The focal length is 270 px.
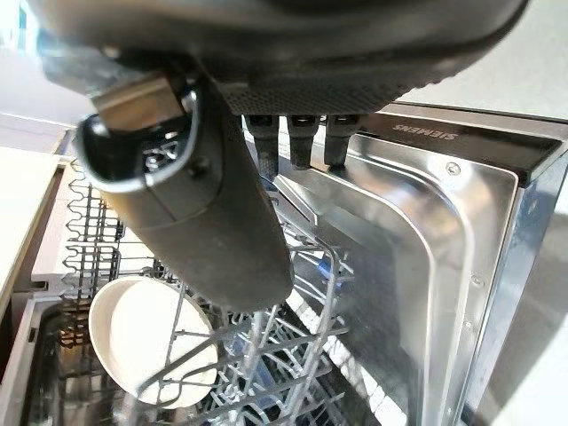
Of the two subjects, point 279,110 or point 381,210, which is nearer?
point 279,110

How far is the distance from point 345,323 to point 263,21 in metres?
0.22

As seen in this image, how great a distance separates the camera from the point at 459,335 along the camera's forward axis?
18.5cm

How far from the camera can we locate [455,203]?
0.415 ft

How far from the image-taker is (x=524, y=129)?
0.15 meters

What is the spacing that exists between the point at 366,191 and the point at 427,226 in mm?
33

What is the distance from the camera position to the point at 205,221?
0.212 ft

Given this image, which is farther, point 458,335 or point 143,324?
point 143,324

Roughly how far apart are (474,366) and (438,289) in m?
0.09

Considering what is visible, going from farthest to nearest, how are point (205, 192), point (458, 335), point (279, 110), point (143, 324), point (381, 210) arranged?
point (143, 324), point (458, 335), point (381, 210), point (279, 110), point (205, 192)

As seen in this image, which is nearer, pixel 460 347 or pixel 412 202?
pixel 412 202

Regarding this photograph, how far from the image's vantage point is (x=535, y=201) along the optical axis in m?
0.14

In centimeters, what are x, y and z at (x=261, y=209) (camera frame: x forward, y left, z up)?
(8.2, 0.7, 0.4)

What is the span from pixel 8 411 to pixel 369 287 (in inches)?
20.71

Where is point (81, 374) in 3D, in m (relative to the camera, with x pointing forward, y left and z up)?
(0.480, 0.363, -0.273)

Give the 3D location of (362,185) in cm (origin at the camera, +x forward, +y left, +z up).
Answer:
(14.3, -4.2, 2.0)

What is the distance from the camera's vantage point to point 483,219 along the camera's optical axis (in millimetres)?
123

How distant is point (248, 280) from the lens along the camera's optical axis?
0.305 ft

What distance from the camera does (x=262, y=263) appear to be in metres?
0.09

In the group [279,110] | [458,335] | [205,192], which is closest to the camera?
[205,192]

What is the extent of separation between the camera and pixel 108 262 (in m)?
0.60

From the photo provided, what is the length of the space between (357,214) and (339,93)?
74 millimetres

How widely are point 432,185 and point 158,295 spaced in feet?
1.26
